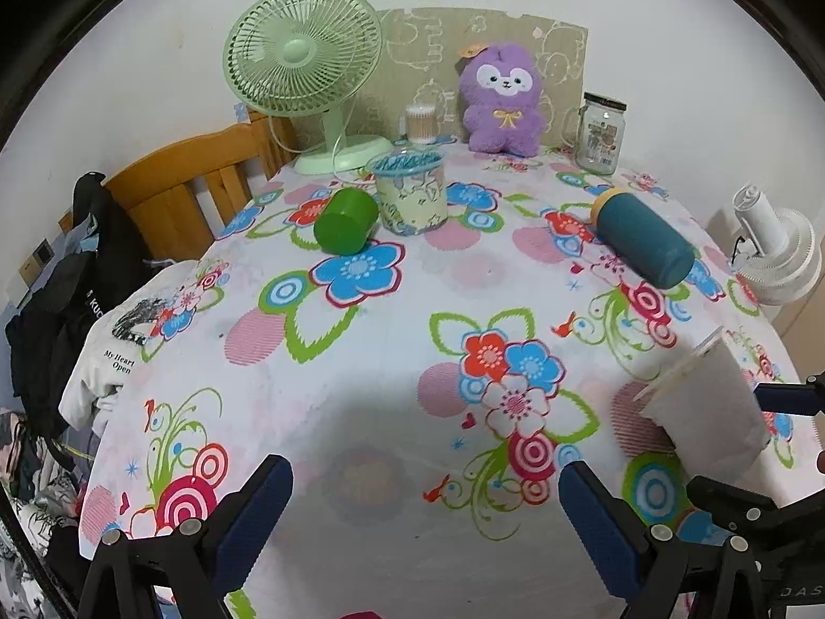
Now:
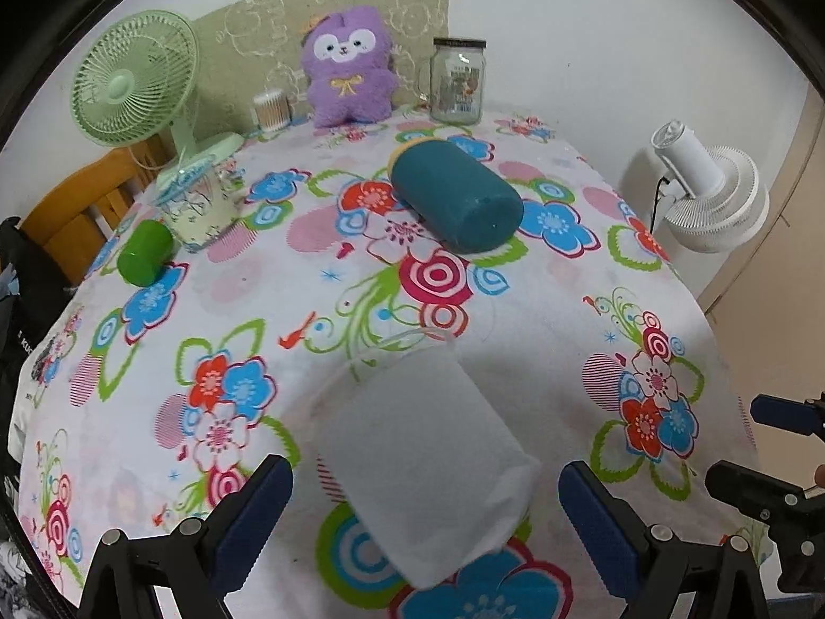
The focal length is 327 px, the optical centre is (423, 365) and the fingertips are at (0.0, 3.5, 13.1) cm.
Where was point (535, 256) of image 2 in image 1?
[695, 297]
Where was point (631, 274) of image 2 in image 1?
[745, 317]
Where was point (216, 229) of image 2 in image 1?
[437, 219]
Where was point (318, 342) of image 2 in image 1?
[586, 336]
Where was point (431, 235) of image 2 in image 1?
[631, 269]
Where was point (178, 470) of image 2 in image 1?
[465, 438]
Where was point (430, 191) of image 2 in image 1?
[641, 237]
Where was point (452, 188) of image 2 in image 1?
[660, 238]
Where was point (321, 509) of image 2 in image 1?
[621, 464]
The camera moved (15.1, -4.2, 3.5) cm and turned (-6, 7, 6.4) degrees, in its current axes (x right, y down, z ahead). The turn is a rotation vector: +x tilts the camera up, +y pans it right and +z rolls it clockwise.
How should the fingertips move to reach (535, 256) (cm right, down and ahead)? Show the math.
Match in image 1: (695, 297)
Lens distortion: too large to triangulate
Depth by eye ≈ 22.6 cm
Right of the camera ≈ 8.4 cm
Down from the camera ≈ -8.2 cm
Offset = (right, down, depth) − fingertips = (8.4, -8.2, 22.6) − (0.0, 3.5, 13.1) = (8.4, -11.7, 9.5) cm
Between the fingers? no
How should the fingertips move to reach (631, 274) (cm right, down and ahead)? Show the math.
Match in image 1: (745, 317)
Lens distortion: too large to triangulate
Depth by eye ≈ 22.2 cm
Right of the camera ≈ 17.1 cm
Down from the camera ≈ -7.5 cm
Offset = (right, down, depth) − fingertips = (17.1, -7.5, 22.2) − (0.0, 3.5, 13.1) = (17.1, -11.0, 9.1) cm
Between the fingers? no
